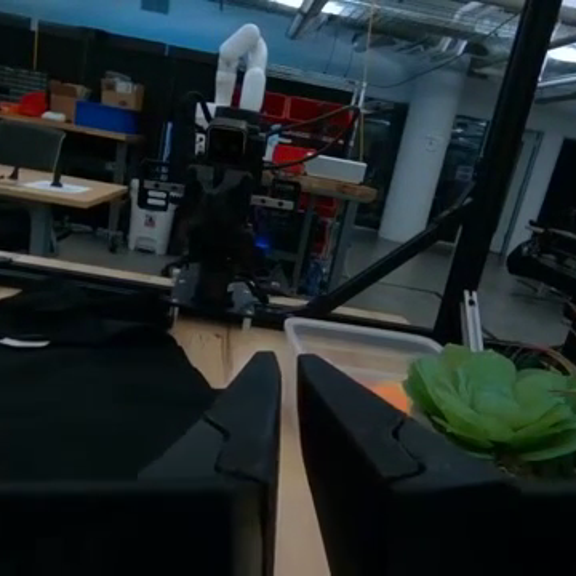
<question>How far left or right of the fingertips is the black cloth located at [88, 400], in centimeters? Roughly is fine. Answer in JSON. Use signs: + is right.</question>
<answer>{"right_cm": -15}</answer>
